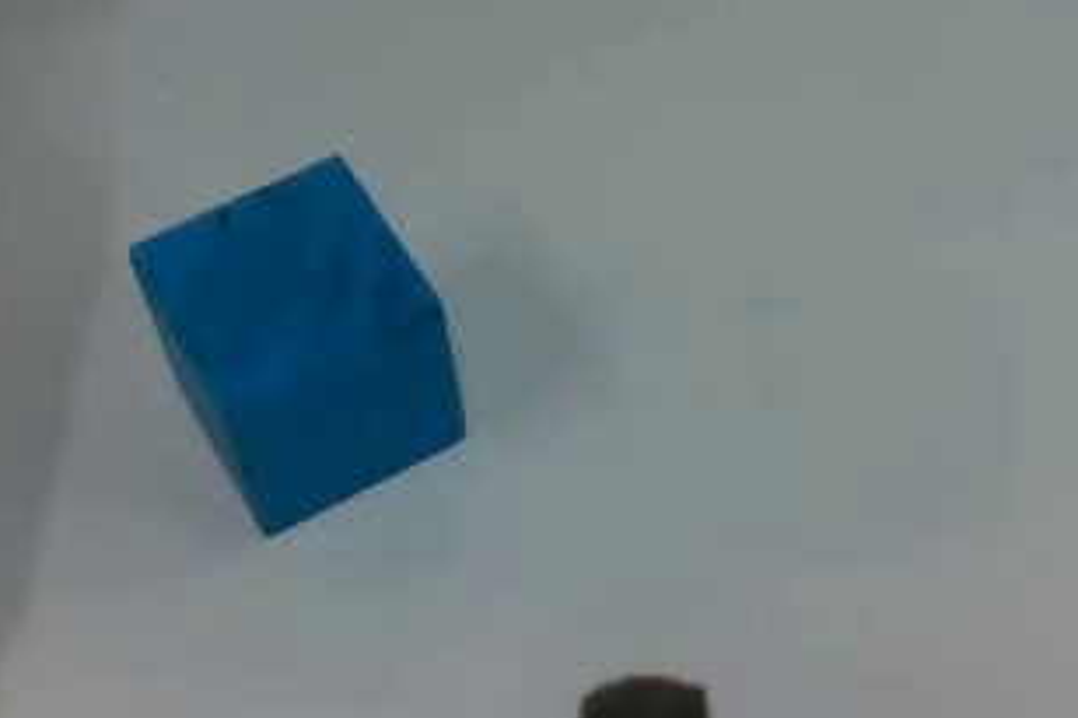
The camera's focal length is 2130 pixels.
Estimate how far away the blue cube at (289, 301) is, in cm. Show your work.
Actual size ≈ 6.6 cm
Endpoints: (239, 200), (378, 479)
Apparent size = sqrt((378 - 239)^2 + (479 - 200)^2) = 312 px
Depth = focal length * actual size / apparent size = 2130 * 6.6 / 312 = 45.1 cm
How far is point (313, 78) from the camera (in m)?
0.538
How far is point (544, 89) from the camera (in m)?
0.533
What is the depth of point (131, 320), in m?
0.491
